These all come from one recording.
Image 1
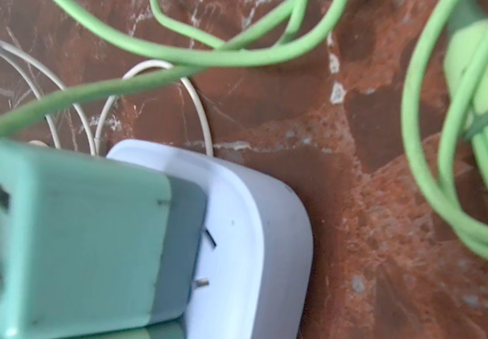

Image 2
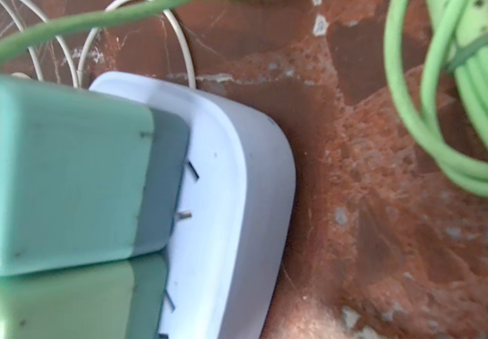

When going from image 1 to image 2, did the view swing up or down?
down
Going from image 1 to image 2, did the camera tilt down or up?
down
